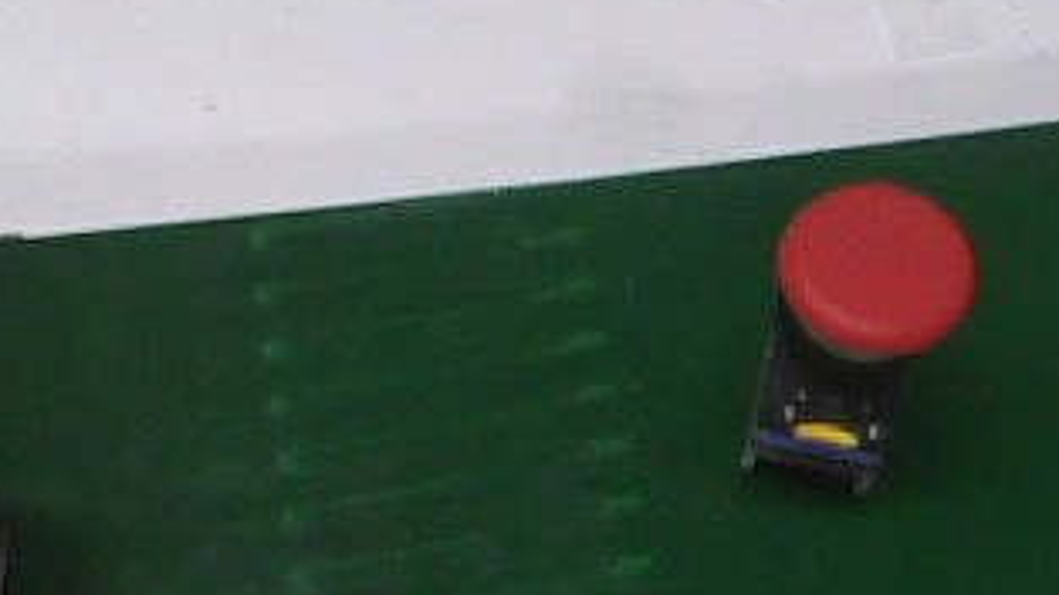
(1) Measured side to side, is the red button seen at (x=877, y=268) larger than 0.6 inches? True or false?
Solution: True.
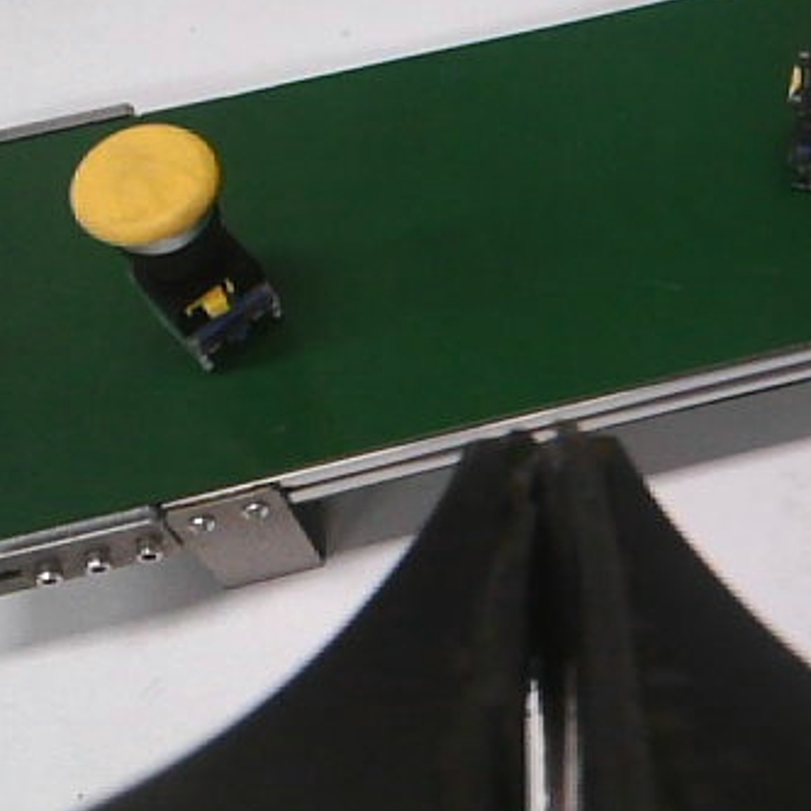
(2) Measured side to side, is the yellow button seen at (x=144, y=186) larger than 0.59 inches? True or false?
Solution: True.
